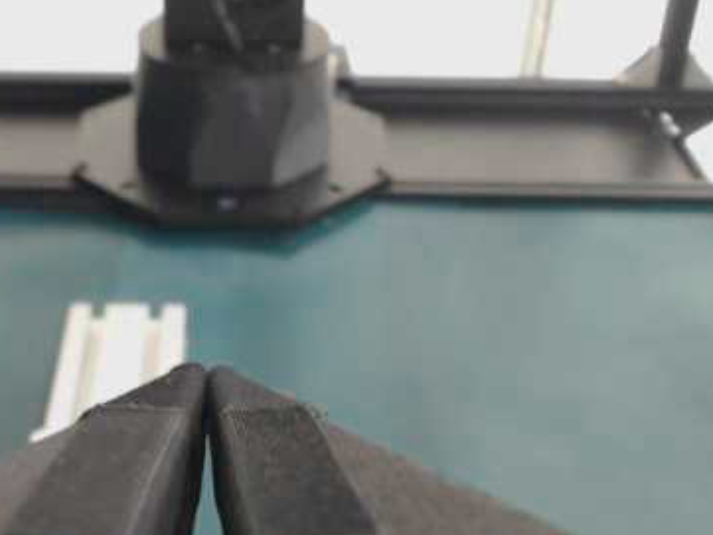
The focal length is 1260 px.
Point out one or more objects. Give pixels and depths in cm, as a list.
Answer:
- rail (107,364): 65.7 cm

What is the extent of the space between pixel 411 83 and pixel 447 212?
0.666 ft

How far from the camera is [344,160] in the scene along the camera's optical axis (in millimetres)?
878

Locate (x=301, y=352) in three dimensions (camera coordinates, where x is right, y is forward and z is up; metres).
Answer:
(-0.030, 0.695, -0.047)

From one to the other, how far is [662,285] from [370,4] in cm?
53.4

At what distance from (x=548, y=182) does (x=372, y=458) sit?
781 mm

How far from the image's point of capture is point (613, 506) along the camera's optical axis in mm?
598

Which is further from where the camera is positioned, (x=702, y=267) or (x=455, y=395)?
(x=702, y=267)

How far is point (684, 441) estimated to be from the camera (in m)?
0.646

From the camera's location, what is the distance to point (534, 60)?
1258 millimetres

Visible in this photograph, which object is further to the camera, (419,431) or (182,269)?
(182,269)

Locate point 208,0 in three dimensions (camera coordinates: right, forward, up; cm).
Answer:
(-9.0, 76.8, 16.2)

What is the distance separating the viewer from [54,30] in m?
1.159

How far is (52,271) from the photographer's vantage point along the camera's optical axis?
75.6cm

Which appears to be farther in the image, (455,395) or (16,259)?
(16,259)

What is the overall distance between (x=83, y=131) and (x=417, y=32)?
44.2 cm

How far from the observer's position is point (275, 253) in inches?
31.06

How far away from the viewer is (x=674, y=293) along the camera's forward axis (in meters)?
0.777
